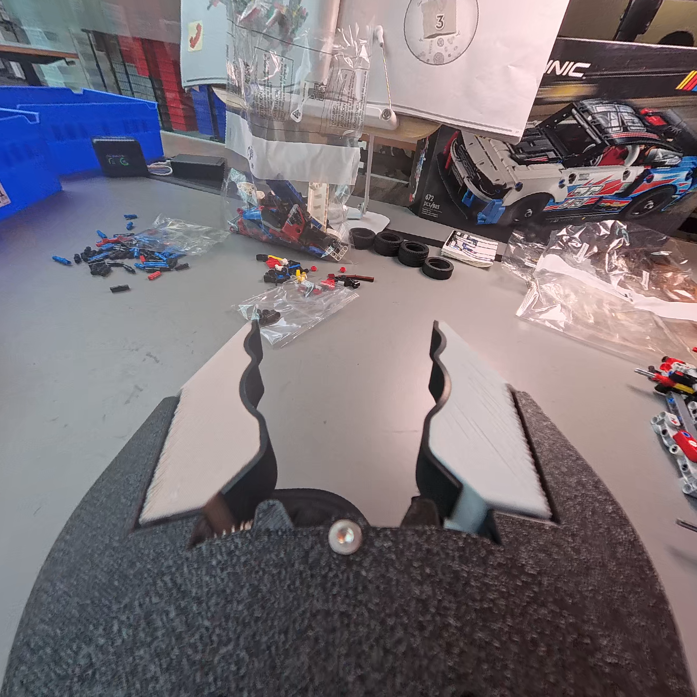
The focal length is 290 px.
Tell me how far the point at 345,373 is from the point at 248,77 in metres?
0.320

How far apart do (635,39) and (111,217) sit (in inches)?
29.85

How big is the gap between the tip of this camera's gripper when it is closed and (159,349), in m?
0.200

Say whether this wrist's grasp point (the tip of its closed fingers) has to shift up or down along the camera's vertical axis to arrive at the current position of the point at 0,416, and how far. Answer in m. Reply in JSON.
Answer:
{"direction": "down", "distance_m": 0.061}

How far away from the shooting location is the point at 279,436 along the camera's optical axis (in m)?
0.210

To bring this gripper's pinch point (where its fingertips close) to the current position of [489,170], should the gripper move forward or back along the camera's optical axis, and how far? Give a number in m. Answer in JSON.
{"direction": "forward", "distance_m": 0.338}

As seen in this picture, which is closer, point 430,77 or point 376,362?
point 376,362

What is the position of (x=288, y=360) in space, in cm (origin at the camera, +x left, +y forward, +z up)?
(5.5, 26.7, -1.1)

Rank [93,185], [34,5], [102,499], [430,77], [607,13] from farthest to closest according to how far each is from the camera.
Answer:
1. [34,5]
2. [93,185]
3. [607,13]
4. [430,77]
5. [102,499]

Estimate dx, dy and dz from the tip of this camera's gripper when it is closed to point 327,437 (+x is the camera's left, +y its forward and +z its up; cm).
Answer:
(1.5, 6.2, -8.0)

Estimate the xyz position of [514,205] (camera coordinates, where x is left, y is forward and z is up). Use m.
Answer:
(-0.284, 0.501, 0.245)

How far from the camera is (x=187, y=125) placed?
4249 millimetres

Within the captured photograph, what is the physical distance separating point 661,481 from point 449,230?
471 mm

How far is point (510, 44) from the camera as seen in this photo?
33.9 cm

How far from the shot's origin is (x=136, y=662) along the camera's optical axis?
0.127ft

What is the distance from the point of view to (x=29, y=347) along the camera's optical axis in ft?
0.801

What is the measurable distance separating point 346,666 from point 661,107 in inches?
24.22

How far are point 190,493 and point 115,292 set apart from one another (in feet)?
1.117

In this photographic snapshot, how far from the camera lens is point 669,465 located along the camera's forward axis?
22.8 cm

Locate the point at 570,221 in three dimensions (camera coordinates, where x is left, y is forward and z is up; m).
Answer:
(-0.360, 0.474, 0.206)

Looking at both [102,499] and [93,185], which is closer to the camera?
[102,499]

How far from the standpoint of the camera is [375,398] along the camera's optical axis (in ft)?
0.805

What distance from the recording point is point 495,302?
381 mm

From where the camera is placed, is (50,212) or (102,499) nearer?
(102,499)

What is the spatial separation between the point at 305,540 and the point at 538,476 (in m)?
0.053

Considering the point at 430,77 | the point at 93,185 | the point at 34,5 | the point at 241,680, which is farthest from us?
the point at 34,5

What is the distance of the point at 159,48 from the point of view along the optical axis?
3687mm
